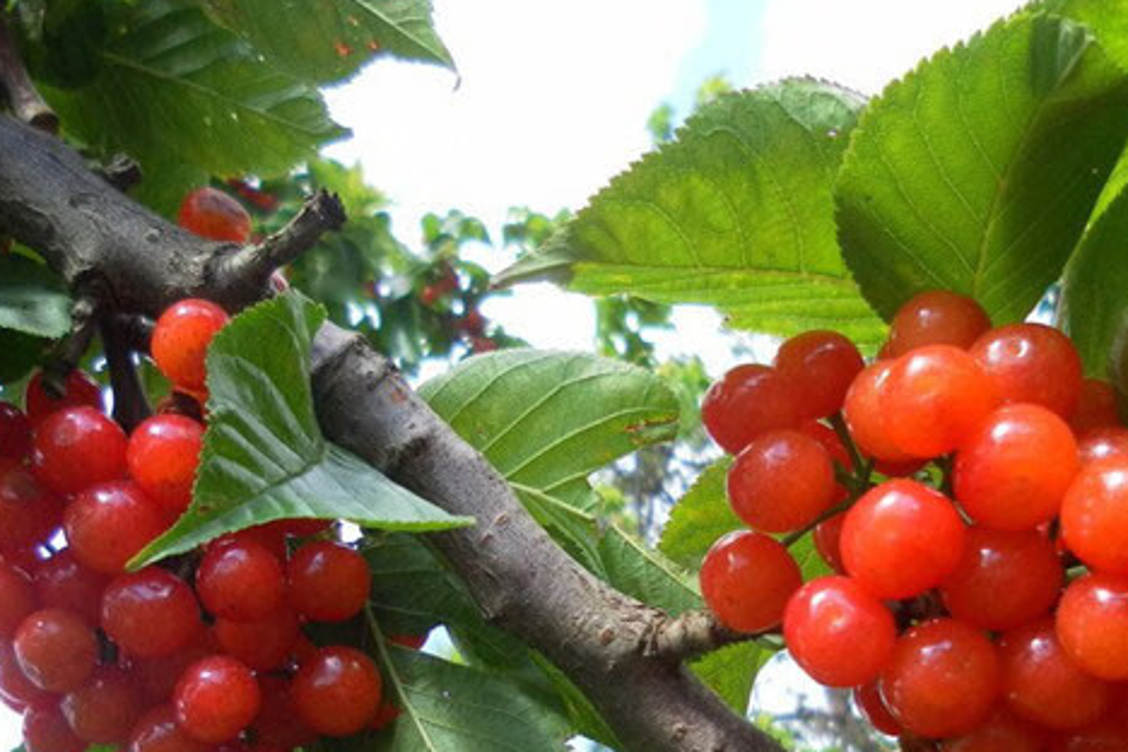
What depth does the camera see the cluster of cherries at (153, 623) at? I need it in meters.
0.315 m
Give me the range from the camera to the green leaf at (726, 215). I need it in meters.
0.310 m
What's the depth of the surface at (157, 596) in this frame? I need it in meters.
0.316 m
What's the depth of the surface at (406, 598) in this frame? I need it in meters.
0.339 m
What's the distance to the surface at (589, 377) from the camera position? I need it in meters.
0.361 m
